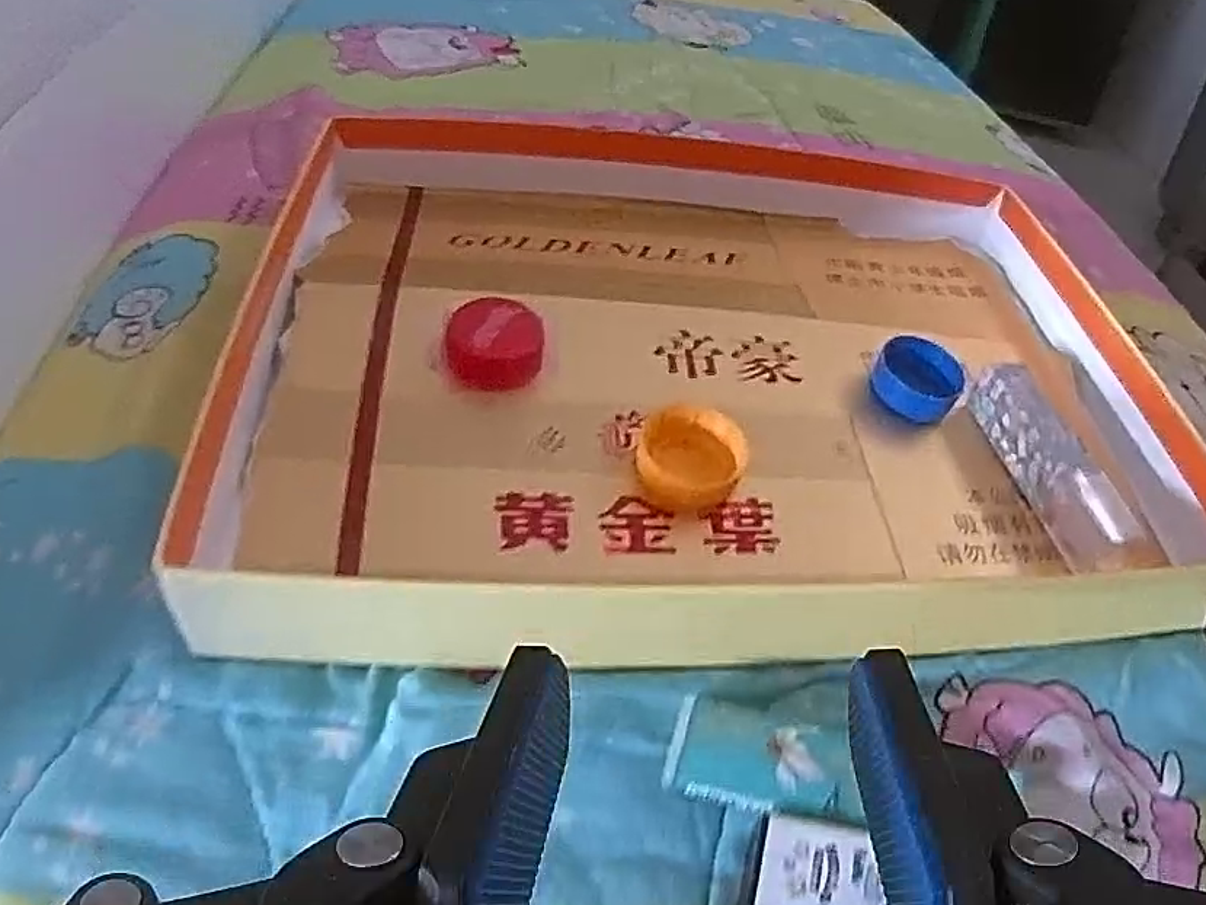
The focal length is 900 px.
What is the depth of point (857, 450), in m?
0.279
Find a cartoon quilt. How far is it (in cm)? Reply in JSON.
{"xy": [64, 747], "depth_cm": 15.5}
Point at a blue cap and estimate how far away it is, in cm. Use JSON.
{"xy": [914, 379], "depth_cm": 30.3}
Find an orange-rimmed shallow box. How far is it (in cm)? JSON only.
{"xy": [364, 509], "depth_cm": 22.3}
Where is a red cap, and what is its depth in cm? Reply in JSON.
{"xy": [493, 345], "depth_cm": 25.7}
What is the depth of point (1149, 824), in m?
0.198
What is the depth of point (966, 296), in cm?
36.7
